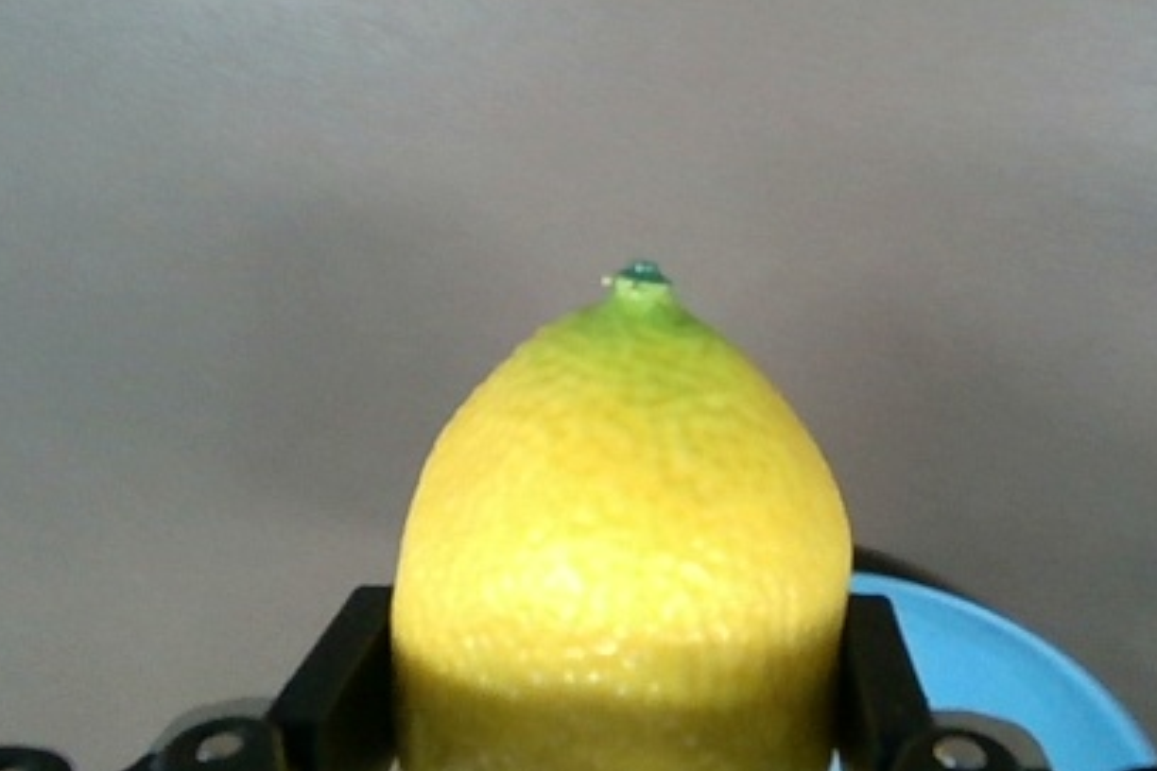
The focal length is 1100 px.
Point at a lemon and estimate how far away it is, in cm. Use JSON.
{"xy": [622, 593], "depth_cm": 12.0}
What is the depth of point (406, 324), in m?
0.296
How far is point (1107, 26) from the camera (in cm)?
27.6
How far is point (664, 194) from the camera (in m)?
0.287
